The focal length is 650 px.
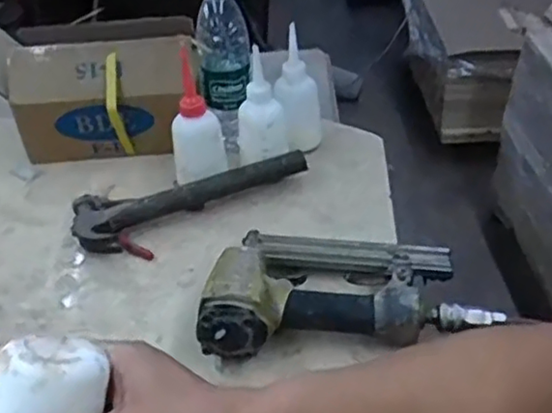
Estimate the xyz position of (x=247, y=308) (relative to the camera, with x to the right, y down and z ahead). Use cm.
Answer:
(-2.4, 8.6, 54.8)

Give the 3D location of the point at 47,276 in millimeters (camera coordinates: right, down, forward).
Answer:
(-241, 74, 686)

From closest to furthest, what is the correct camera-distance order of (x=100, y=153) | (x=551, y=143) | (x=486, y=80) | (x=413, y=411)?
(x=413, y=411)
(x=100, y=153)
(x=551, y=143)
(x=486, y=80)

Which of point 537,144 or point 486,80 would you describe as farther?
point 486,80

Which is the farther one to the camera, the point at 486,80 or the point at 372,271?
the point at 486,80

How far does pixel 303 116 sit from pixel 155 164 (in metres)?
0.20

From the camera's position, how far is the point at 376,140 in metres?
0.86

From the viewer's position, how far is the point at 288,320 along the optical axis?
579mm

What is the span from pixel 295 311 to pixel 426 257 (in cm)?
16.0

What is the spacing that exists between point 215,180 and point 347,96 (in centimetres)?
182.1

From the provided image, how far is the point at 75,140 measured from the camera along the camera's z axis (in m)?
0.85

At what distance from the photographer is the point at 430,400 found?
0.38 m

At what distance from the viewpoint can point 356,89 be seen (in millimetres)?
2506

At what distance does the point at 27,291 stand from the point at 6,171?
9.64 inches

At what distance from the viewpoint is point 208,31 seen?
803 mm

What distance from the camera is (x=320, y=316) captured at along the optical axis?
57.5 cm

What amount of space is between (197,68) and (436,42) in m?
1.48

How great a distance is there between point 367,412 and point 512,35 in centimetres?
189.5

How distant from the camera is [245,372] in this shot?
57.1 centimetres

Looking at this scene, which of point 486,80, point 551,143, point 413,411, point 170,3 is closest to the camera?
point 413,411

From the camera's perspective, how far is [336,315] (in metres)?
0.57

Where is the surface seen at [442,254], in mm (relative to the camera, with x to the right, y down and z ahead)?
(167, 48, 652)
